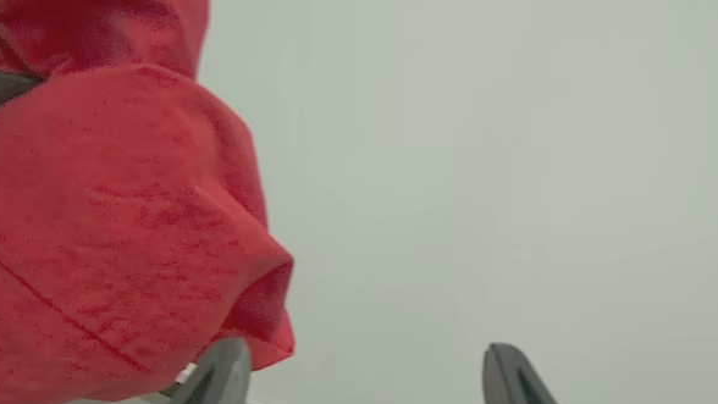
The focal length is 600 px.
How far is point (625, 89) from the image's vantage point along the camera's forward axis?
0.514 m

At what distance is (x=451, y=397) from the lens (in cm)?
60.3

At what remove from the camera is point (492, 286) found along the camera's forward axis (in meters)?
0.580

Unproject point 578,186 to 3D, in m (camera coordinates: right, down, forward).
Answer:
(0.192, -0.013, 0.535)

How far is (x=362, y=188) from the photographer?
2.097ft

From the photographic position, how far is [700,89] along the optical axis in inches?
19.18

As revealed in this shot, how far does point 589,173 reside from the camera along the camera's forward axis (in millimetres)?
530

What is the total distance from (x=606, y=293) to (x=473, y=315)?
0.130 m

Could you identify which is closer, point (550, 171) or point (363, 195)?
point (550, 171)

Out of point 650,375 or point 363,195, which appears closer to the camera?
point 650,375

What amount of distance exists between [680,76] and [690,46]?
0.072 ft

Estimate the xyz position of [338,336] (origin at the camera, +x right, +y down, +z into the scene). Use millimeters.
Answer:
(-24, 151, 663)

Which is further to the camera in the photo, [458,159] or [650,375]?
[458,159]

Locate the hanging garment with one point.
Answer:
(83, 238)

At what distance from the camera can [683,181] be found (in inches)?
19.62

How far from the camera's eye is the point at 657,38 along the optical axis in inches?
19.67

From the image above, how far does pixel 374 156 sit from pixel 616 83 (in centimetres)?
23.4

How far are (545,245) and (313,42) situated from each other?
311 mm
